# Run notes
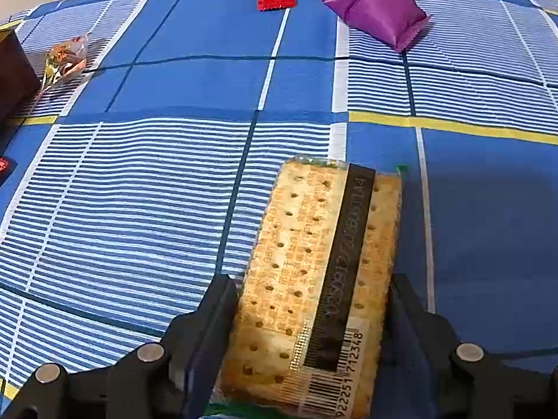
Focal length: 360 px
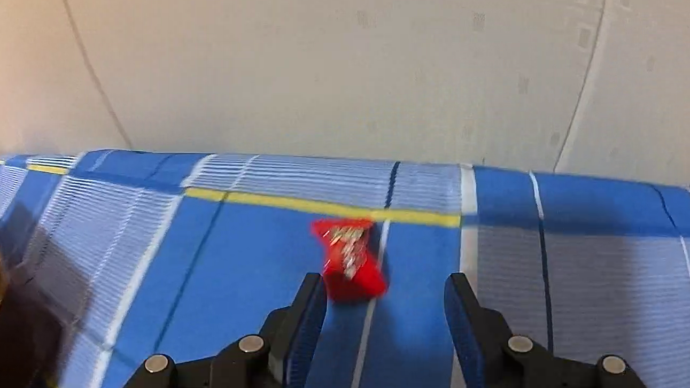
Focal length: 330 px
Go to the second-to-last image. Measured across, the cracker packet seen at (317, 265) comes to 4.6 cm.
